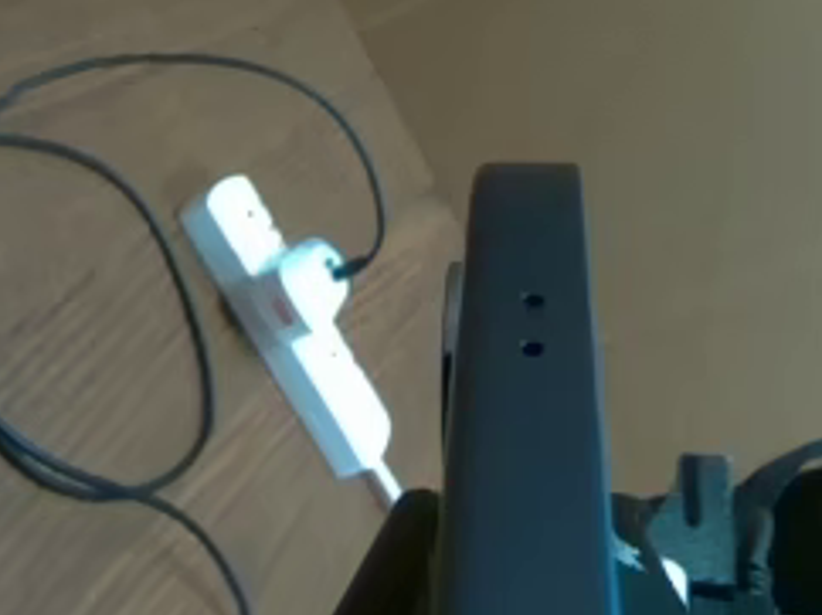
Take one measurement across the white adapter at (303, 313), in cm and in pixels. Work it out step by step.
True span ~ 20.7 cm
Edges: (222, 180), (385, 447)
Span in the image = sqrt((385 - 222)**2 + (447 - 180)**2) = 313 px
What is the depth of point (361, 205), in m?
0.91
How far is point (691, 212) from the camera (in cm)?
103.4
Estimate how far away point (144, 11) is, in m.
0.73
